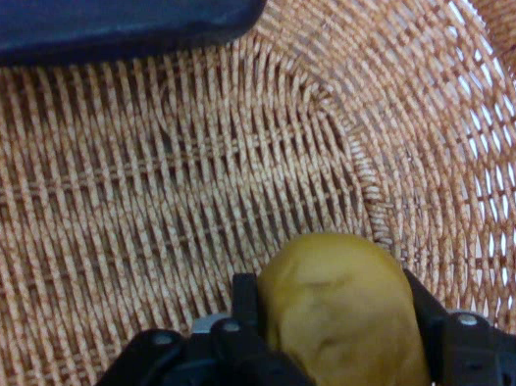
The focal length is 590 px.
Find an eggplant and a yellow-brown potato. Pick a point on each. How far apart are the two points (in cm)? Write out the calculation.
Eggplant: pixel (59, 29), depth ~ 17.0 cm
Yellow-brown potato: pixel (338, 313), depth ~ 15.5 cm
Difference across the image ~ 11.0 cm
Depth difference = 17.0 - 15.5 = 1.5 cm
Straight-line distance = sqrt(difference across the image**2 + depth difference**2) = sqrt(11.0**2 + 1.5**2) = 11.1 cm
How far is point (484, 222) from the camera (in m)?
0.217
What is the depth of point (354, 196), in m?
0.231
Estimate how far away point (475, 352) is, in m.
0.124
